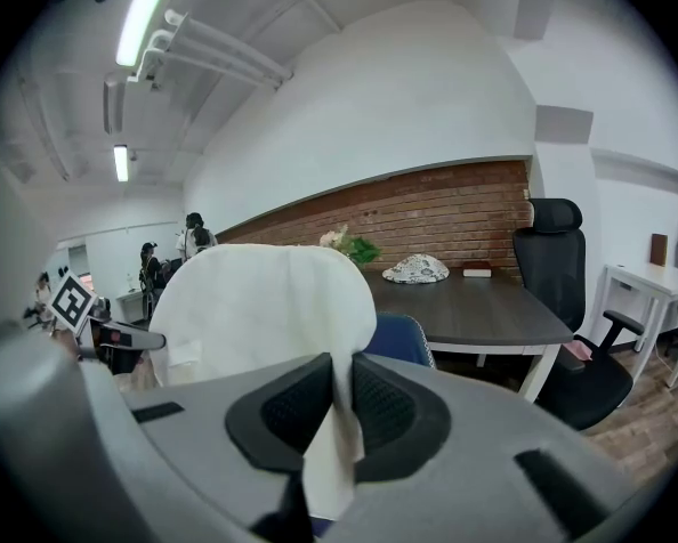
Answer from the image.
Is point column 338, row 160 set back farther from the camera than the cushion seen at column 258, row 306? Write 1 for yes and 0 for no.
1
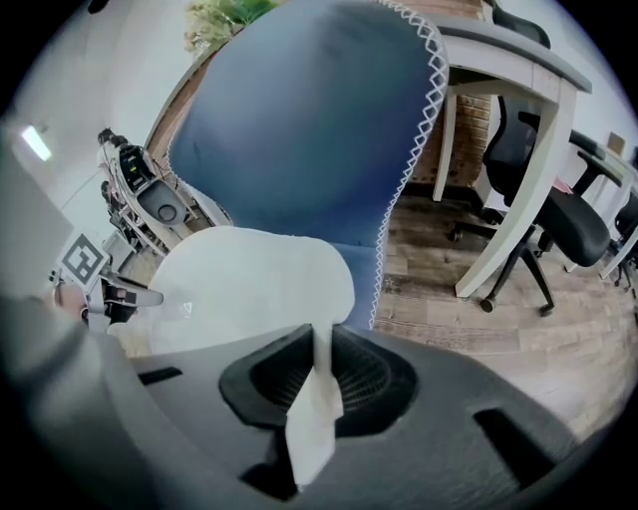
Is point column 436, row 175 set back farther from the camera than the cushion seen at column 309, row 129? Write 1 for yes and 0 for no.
1
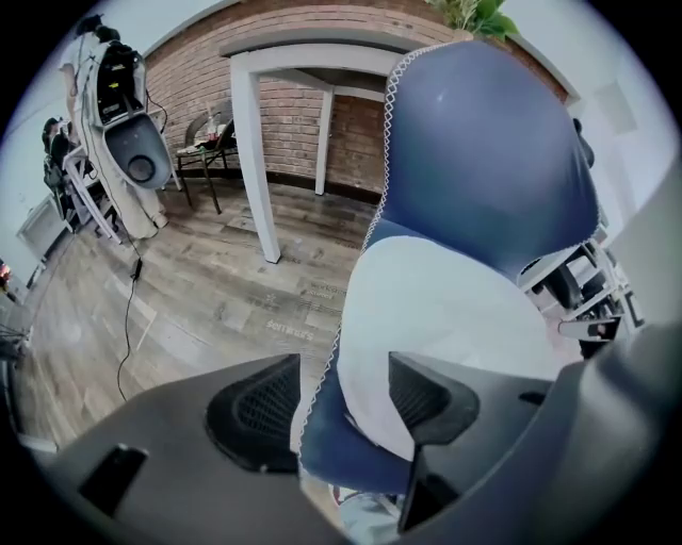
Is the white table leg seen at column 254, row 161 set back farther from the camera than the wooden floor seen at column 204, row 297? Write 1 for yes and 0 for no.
0
